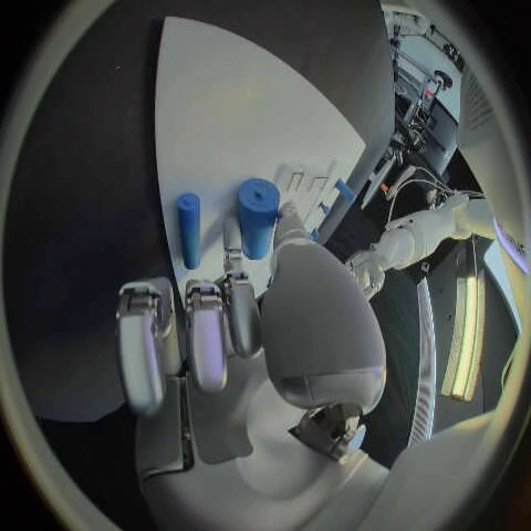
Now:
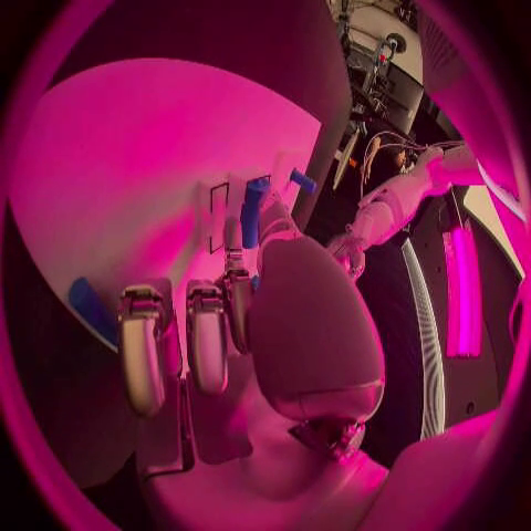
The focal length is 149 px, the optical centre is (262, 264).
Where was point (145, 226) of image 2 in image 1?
[241, 179]
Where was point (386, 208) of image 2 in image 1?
[410, 237]
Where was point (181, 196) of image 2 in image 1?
[269, 168]
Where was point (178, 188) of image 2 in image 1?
[269, 162]
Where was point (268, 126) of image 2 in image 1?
[331, 138]
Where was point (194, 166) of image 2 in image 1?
[283, 150]
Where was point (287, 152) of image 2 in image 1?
[337, 162]
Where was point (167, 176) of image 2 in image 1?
[267, 149]
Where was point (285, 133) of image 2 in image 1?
[340, 147]
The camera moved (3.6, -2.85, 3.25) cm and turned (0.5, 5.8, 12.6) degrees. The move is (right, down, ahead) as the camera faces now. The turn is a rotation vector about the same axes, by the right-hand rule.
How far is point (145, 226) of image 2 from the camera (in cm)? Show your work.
In image 1: (241, 179)
Lens distortion: too large to triangulate
Depth by eye: about 7.8 cm
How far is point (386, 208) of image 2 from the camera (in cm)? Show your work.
In image 1: (410, 237)
Lens distortion: too large to triangulate
Depth by eye: about 32.2 cm
